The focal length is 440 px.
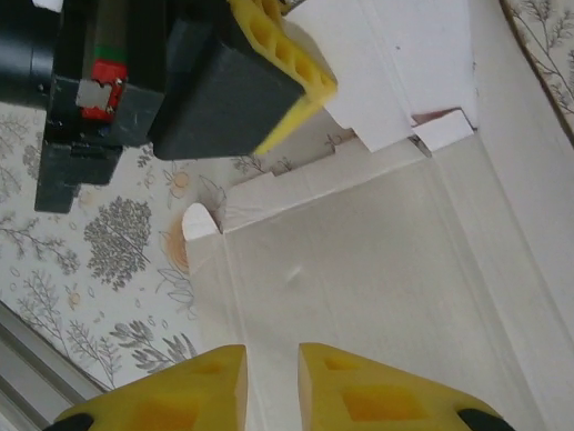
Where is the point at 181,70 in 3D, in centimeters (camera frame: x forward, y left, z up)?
(12.4, 3.1, 4.3)

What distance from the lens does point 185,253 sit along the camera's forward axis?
0.275 meters

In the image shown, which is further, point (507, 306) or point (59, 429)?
point (507, 306)

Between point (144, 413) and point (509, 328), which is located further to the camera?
point (509, 328)

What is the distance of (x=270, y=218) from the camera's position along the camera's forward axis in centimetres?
26.0

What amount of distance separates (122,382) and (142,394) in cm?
23.6

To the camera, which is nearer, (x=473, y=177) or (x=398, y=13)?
(x=398, y=13)

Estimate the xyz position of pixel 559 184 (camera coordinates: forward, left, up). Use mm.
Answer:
(215, -133, 15)

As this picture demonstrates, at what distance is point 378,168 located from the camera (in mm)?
244

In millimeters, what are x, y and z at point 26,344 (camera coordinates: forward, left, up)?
(308, 190, -94)

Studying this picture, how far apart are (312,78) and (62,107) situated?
0.084 metres

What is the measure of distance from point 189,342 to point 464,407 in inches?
8.79

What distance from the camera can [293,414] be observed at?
0.241 m

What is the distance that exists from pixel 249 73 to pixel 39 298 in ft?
0.891

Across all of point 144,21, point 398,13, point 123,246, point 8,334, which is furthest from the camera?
point 8,334

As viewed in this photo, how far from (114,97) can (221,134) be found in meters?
0.056

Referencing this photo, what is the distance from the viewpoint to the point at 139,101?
0.092 m

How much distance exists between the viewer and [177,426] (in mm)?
73

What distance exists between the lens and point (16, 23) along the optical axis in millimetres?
98

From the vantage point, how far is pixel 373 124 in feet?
0.680

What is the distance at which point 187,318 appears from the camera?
0.269 meters

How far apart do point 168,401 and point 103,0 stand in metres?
0.085

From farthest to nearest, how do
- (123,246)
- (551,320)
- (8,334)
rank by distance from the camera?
(8,334)
(123,246)
(551,320)
